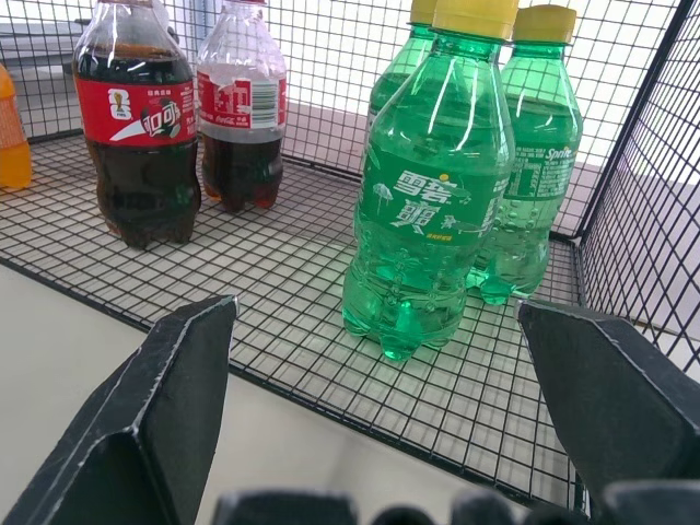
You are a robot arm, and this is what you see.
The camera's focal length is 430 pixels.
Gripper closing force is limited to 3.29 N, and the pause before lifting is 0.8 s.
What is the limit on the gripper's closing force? 3.29 N
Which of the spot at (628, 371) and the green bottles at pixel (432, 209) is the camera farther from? green bottles at pixel (432, 209)
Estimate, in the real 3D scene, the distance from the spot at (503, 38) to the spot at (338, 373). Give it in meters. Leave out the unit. 0.165
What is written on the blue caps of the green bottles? The caps on the green bottles are yellow, not blue.
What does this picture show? A robot gripper's dark jaws face a black wire mesh basket or rack holding several plastic drink bottles.
